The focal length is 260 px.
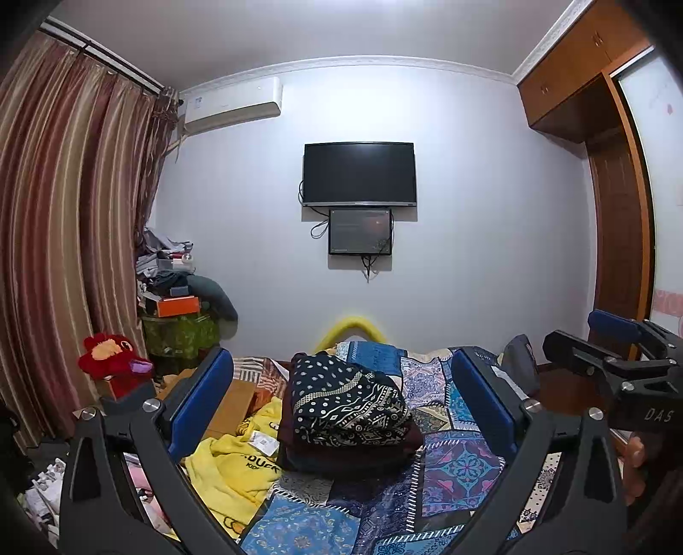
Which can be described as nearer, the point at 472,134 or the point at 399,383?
the point at 399,383

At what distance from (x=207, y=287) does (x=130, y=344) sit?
72.6 centimetres

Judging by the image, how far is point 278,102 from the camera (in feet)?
5.169

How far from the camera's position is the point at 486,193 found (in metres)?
1.581

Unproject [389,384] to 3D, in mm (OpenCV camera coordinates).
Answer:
(99, 226, 509)

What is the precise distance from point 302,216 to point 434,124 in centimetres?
115.6

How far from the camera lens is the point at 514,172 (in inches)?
60.78

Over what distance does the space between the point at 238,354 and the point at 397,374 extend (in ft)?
4.581

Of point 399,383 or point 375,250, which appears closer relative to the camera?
point 399,383

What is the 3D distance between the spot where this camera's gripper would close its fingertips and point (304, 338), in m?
1.713

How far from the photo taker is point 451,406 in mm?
669

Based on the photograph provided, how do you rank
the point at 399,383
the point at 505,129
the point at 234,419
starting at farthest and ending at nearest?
the point at 505,129
the point at 399,383
the point at 234,419

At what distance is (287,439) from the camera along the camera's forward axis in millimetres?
394

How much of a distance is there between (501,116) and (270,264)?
6.957 ft

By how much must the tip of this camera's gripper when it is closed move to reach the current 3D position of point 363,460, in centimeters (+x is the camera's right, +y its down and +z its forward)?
(4.2, 32.4, 28.6)

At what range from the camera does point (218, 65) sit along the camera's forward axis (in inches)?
56.70

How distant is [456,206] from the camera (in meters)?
1.608

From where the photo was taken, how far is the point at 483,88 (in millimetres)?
1488

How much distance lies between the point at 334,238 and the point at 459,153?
1075 mm

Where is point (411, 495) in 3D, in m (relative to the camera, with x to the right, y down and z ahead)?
(0.129, 0.412, 0.349)

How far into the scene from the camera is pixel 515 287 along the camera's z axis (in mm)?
1615

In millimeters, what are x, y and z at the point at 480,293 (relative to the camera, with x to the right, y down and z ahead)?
(963, 127, 1643)

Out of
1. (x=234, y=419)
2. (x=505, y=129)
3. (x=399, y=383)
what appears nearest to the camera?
(x=234, y=419)

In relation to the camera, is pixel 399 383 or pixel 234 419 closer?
pixel 234 419

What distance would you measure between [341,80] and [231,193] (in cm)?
120.1

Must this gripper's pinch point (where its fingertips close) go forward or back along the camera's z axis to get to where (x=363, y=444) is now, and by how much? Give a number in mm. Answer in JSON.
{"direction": "forward", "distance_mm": 269}

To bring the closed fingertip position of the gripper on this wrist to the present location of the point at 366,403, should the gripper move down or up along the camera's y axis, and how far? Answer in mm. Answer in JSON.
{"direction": "down", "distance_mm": 190}
